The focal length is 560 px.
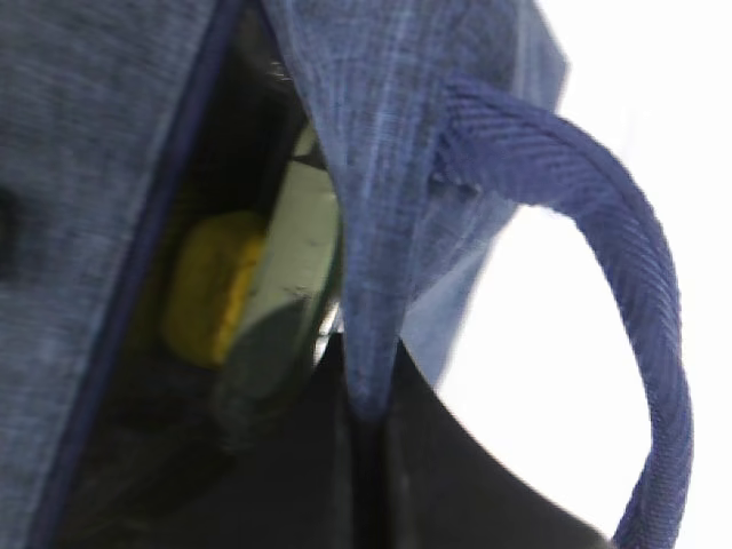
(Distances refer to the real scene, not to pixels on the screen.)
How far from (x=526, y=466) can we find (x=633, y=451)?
5.3 centimetres

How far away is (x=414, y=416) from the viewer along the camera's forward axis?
0.09 m

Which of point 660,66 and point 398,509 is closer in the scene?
point 398,509

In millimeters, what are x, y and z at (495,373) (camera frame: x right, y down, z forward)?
(68, 64, 299)

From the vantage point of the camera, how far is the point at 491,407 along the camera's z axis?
299mm

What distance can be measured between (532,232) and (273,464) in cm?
24.9

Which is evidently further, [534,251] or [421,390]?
[534,251]

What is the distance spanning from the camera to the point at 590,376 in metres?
0.29

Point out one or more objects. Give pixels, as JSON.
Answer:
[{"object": "lemon", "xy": [212, 287]}, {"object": "lunch box", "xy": [300, 257]}]

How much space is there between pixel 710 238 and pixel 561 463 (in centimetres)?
13.6

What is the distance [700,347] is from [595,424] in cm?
6.4

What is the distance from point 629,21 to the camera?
0.979 ft

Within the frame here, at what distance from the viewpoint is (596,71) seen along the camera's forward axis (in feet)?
0.98

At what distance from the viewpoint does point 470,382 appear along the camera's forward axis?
30.1 centimetres

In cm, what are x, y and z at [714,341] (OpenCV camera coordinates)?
(17.0, 4.3, 27.9)

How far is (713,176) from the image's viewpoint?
0.28 m

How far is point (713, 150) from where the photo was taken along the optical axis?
0.934 ft

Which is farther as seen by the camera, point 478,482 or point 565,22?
point 565,22
